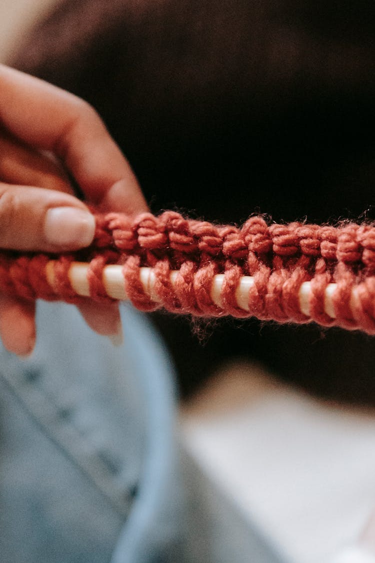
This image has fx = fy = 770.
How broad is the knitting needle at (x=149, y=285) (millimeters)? 10
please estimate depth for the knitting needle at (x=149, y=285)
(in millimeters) 210
